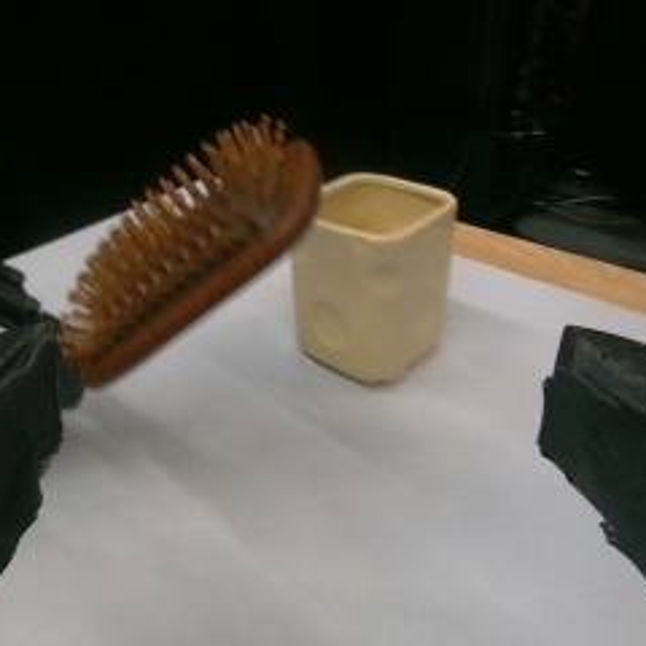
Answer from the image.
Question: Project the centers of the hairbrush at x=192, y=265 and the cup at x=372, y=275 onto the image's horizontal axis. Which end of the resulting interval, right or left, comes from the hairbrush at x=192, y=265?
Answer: left

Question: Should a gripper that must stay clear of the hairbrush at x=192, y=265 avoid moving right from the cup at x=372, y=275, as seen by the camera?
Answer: no

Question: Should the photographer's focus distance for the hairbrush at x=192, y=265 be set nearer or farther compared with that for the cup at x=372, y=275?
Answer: nearer

